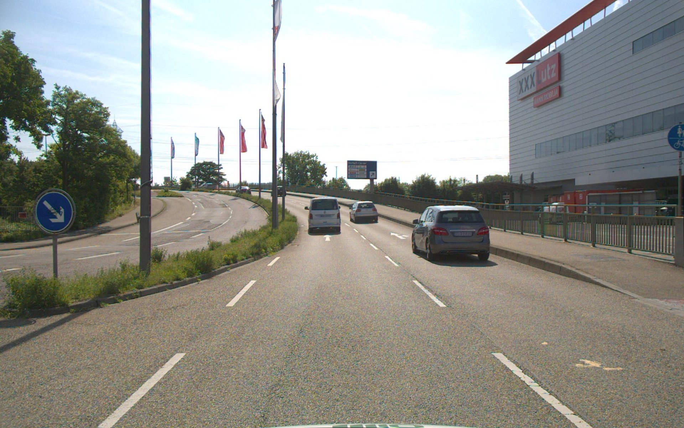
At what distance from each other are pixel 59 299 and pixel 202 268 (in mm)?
3890

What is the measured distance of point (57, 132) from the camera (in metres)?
44.1

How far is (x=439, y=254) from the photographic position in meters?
15.9

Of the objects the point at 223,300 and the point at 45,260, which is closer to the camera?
the point at 223,300

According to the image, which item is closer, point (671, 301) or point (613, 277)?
point (671, 301)

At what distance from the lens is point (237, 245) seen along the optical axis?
1731cm

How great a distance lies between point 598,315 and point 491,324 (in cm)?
171

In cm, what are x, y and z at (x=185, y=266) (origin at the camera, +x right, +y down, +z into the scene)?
(-330, 109, 1173)

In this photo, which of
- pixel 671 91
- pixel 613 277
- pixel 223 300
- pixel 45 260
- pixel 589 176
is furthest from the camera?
pixel 589 176

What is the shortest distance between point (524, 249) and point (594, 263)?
10.9 ft

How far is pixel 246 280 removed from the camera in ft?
36.7

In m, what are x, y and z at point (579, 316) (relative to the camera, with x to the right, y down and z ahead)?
(3.21, 1.40, 7.95)

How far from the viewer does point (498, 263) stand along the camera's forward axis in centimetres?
1441

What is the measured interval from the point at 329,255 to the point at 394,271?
4.02 m

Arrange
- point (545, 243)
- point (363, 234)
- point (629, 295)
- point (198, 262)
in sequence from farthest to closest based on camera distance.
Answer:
1. point (363, 234)
2. point (545, 243)
3. point (198, 262)
4. point (629, 295)

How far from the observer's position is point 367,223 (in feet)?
118

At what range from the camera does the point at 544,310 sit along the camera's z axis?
329 inches

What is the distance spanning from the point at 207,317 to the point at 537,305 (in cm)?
484

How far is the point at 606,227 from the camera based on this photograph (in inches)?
661

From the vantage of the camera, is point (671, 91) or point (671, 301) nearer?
point (671, 301)

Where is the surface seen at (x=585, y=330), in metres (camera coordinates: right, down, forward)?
(2.92, 1.41, 7.08)

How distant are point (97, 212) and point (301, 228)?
72.3 feet

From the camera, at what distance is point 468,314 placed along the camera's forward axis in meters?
8.06
